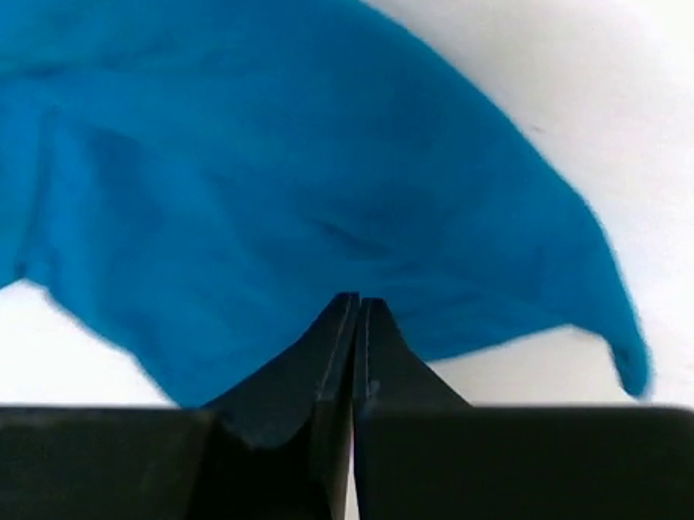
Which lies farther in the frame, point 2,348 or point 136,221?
point 2,348

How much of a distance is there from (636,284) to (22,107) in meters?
0.170

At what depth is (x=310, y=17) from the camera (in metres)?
0.127

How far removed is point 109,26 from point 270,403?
3.72 inches

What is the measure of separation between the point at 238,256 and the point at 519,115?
82mm

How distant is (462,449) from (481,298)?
0.133m

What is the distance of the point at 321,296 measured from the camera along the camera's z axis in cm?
16.8

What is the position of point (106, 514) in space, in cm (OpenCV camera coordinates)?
(-1.3, 1.3, 3.2)

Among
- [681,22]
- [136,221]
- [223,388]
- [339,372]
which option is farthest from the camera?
[223,388]

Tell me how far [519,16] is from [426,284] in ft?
0.233

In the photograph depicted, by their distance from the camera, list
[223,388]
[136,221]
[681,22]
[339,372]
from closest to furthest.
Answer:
[339,372]
[681,22]
[136,221]
[223,388]

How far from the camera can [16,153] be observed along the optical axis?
5.89 inches

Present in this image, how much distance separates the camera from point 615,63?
136 millimetres

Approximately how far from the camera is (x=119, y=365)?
191 millimetres

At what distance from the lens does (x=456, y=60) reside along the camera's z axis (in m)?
0.136

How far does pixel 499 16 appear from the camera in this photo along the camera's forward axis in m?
0.131

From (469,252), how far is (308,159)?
4.8 cm

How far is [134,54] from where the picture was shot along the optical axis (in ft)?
0.439

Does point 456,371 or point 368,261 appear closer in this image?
point 368,261

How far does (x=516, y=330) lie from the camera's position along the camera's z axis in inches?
6.67

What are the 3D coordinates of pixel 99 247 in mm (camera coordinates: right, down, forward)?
(-65, -3, 162)

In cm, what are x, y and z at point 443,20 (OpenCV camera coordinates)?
(2.2, -5.4, 13.2)

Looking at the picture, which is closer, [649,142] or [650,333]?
[649,142]
